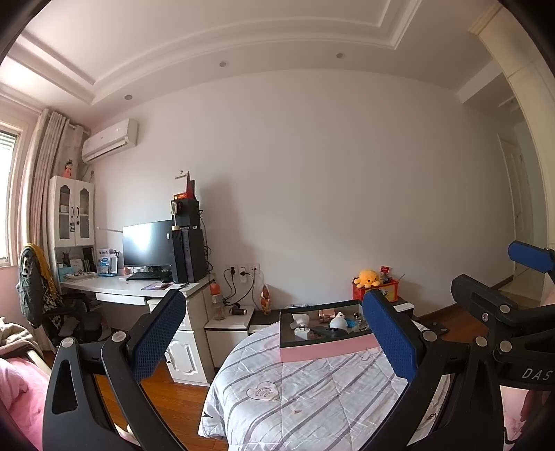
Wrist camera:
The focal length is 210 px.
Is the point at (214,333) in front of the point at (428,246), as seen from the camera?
Yes

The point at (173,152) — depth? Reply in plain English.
The depth at the point at (173,152) is 5.6ft.

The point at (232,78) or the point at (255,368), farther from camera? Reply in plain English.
Between the point at (232,78) and the point at (255,368), the object deeper in the scene is the point at (232,78).

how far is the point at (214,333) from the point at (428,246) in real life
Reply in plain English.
The actual distance between the point at (428,246) and the point at (214,333) is close to 6.3ft.

